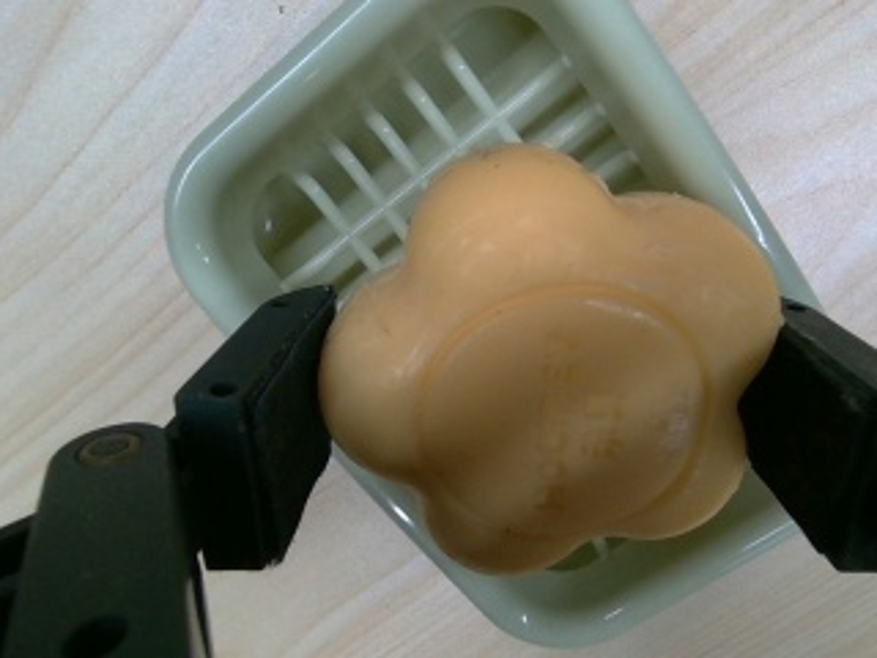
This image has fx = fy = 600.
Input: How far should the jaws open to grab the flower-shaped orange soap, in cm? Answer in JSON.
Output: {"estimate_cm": 6.0}
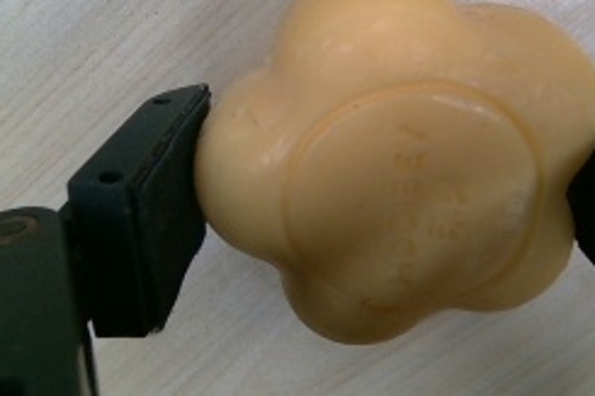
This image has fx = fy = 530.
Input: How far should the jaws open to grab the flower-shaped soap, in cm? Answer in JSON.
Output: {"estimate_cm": 6.1}
